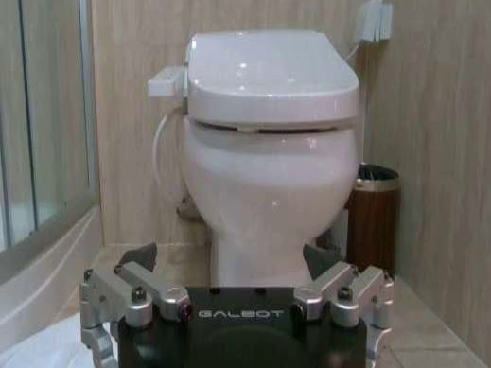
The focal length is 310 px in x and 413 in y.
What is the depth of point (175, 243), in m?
1.19
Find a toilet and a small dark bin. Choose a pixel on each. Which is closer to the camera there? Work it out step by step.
Toilet: at (267, 144), depth ≈ 49.2 cm
Small dark bin: at (373, 205), depth ≈ 91.2 cm
Depths: 49.2 < 91.2
Closer to the camera: toilet
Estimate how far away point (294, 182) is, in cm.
49.4
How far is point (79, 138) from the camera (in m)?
1.12
